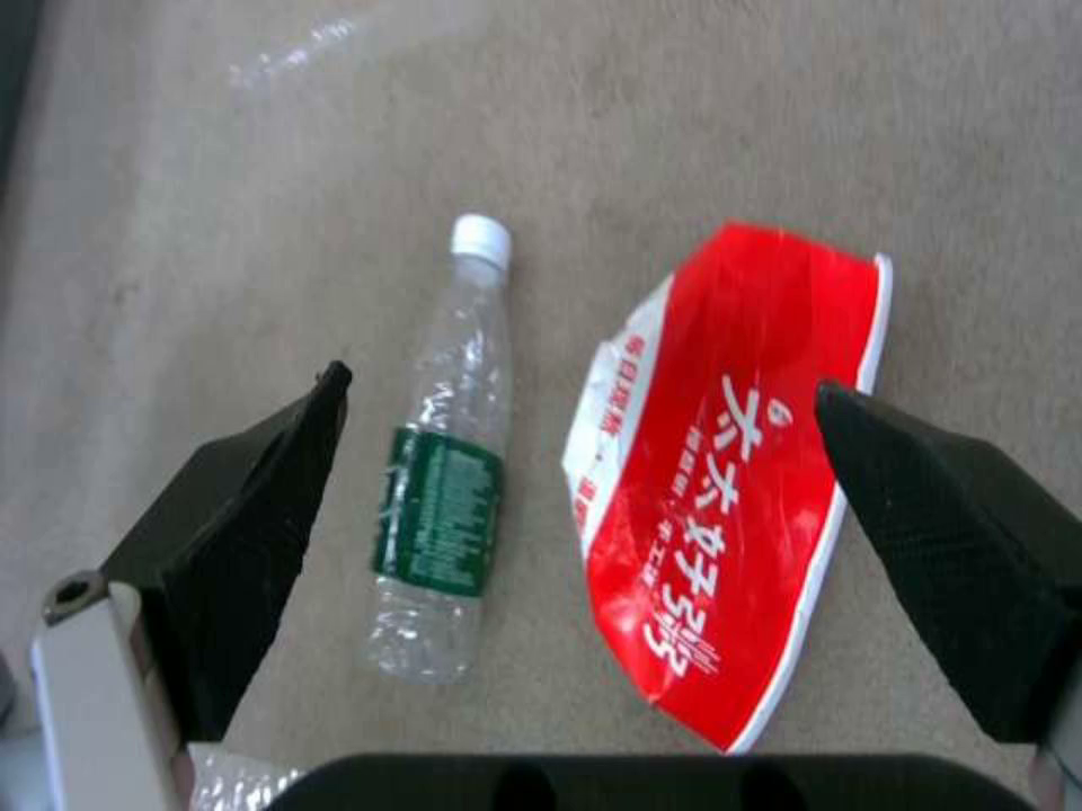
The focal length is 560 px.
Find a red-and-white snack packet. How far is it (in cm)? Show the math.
Position in the image: (721, 483)
Edges: (565, 447), (843, 512)
Size in the image = √((843 − 565)² + (512 − 447)²) = 285 px
Real size ≈ 10.2 cm
Distance = focal length × real size / size in the image = 560 × 10.2 / 285 = 20.0 cm
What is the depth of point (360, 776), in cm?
4.9
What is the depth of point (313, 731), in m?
0.31
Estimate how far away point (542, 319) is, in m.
0.29
